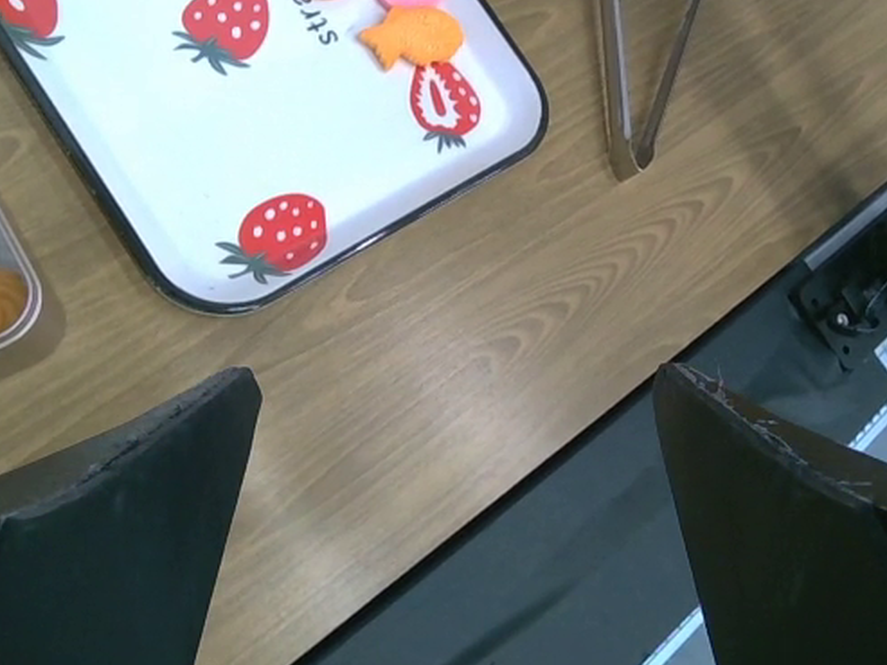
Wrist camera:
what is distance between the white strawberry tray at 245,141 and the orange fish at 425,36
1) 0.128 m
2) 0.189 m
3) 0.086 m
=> 1)
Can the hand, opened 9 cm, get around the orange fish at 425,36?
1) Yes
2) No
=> 1)
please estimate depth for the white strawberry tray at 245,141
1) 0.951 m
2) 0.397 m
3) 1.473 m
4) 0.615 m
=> 2)
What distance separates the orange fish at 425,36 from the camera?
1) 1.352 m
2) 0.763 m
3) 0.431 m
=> 3)
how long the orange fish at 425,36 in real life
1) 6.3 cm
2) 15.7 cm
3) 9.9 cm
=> 1)
